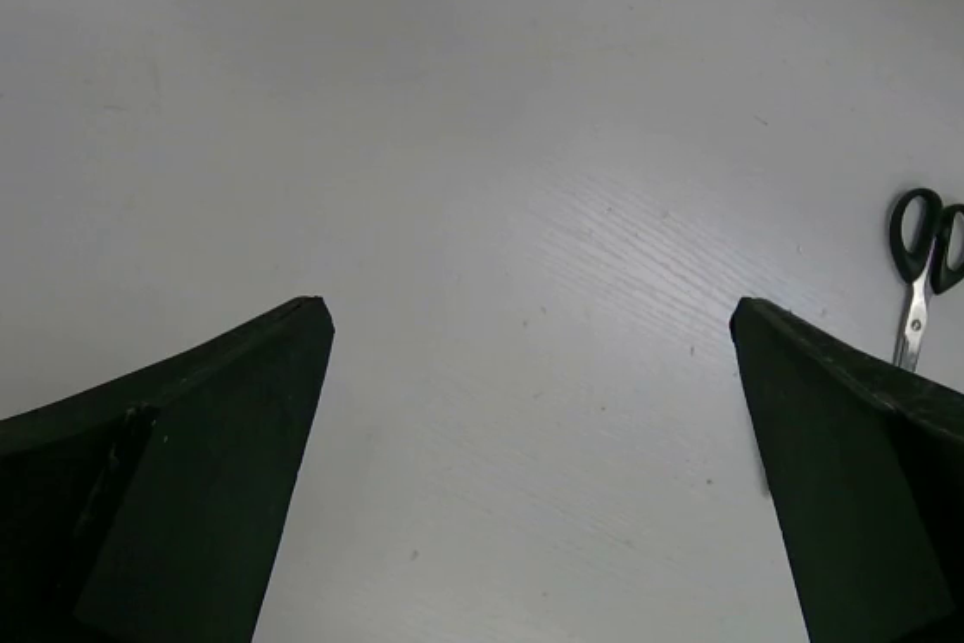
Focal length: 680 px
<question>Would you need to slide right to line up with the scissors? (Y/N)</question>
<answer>Y.</answer>
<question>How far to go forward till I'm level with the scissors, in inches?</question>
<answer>Roughly 6.7 inches.</answer>
